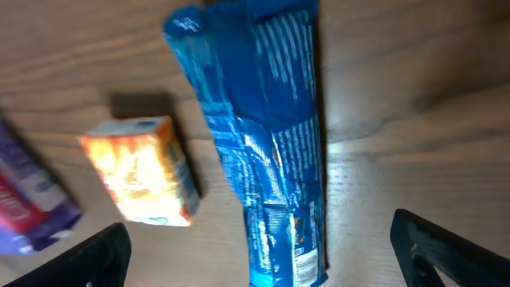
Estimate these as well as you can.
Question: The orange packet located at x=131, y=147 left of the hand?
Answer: Yes.

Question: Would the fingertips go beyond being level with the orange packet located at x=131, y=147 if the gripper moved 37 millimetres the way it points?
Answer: No.

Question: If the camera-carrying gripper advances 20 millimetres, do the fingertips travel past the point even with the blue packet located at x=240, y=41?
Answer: No.

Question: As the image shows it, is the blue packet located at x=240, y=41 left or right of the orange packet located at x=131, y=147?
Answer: Right.

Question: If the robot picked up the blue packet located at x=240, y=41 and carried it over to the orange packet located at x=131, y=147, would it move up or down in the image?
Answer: Down.

